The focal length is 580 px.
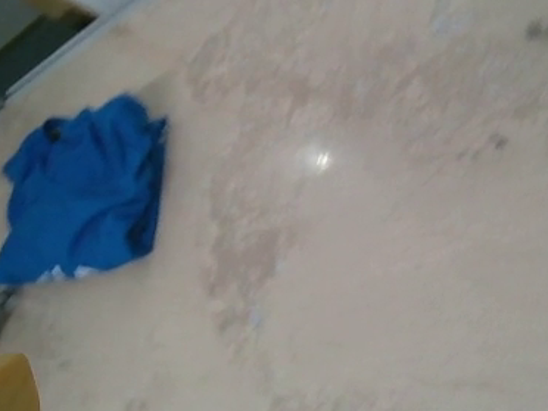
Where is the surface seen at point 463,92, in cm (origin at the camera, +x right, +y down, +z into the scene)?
(12.2, -7.3, 36.1)

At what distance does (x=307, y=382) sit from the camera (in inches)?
15.34

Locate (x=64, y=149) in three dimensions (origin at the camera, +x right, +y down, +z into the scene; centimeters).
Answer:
(-21.8, -5.9, 62.1)

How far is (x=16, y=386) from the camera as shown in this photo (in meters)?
0.096

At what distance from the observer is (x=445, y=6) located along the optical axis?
0.386m

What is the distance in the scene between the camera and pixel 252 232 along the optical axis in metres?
0.462

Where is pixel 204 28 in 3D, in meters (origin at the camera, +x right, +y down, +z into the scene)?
(-0.071, -0.180, 0.587)

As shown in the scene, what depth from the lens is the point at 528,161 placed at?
320mm

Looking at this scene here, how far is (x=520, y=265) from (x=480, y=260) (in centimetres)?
2.3

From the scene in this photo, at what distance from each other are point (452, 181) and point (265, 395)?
7.69 inches

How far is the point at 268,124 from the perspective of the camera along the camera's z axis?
48.2cm

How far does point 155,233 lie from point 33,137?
235mm

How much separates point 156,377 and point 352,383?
7.82 inches

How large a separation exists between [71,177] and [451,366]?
0.428m

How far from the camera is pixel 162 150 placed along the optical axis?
0.569 m

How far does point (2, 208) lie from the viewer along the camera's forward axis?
808 millimetres

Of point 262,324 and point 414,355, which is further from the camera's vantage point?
point 262,324

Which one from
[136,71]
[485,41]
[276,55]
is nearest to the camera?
[485,41]

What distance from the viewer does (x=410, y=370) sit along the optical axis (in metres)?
0.341

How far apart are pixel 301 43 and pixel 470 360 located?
11.33 inches

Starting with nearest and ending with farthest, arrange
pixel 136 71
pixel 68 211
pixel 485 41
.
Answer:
pixel 485 41
pixel 68 211
pixel 136 71

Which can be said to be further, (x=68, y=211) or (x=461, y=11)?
(x=68, y=211)

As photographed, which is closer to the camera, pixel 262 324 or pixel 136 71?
pixel 262 324
